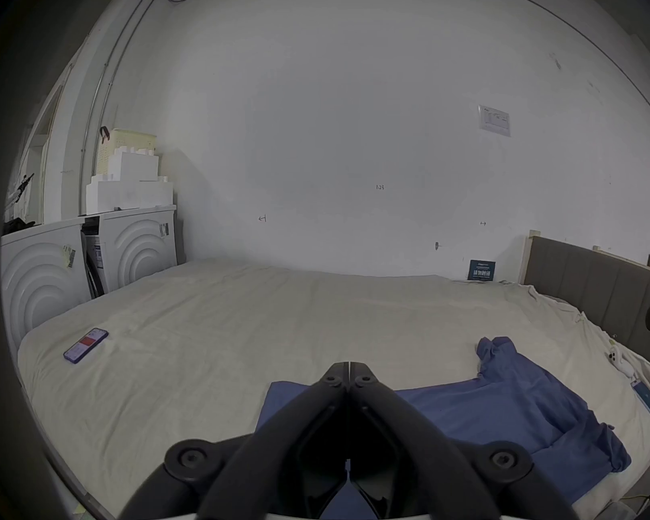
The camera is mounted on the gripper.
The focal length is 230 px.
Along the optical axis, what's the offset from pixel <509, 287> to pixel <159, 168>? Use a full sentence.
Compared with pixel <509, 287>, pixel <159, 168> is farther from the lens by 40.8 cm.

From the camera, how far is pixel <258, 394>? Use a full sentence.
In camera coordinates, pixel <258, 394> has a depth of 36.1 cm.

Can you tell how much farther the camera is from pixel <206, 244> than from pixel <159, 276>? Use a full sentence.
The range offset of pixel <206, 244> beyond pixel <159, 276> is 44.0 cm.

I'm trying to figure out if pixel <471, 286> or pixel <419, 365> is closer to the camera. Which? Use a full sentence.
Looking at pixel <471, 286> and pixel <419, 365>, what sits nearer the lens is pixel <419, 365>.

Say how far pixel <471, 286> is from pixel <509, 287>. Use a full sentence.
The 3D distance between pixel <471, 286> and pixel <509, 287> comes to 24.0 cm.

